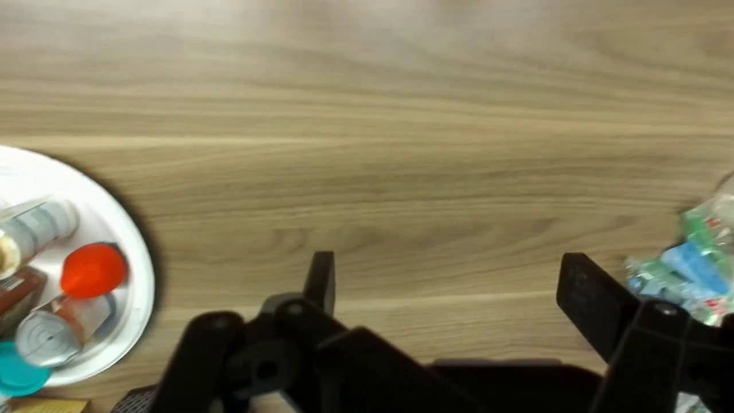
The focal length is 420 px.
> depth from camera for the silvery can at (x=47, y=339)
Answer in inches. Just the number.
12.4
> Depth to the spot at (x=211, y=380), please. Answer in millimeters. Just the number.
88
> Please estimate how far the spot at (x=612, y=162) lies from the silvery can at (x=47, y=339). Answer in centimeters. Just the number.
49.0
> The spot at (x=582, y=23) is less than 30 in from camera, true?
Yes.
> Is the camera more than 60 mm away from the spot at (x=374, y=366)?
Yes.
